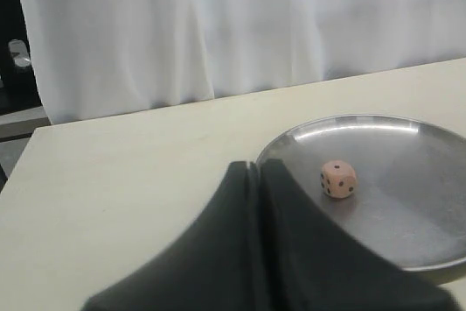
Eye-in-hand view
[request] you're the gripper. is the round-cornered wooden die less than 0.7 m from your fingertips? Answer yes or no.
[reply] yes
